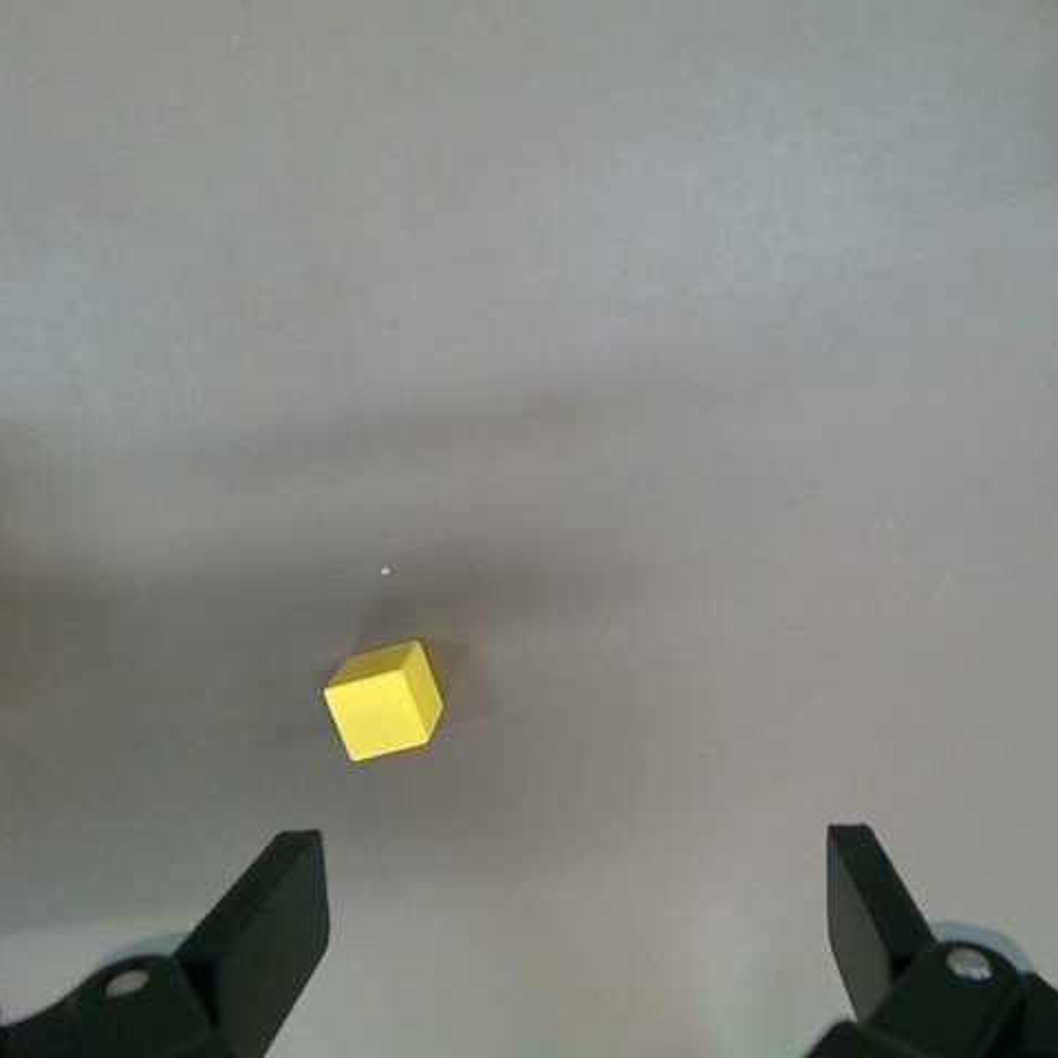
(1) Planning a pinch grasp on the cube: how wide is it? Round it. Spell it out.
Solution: three inches
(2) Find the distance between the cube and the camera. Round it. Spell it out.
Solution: nineteen inches
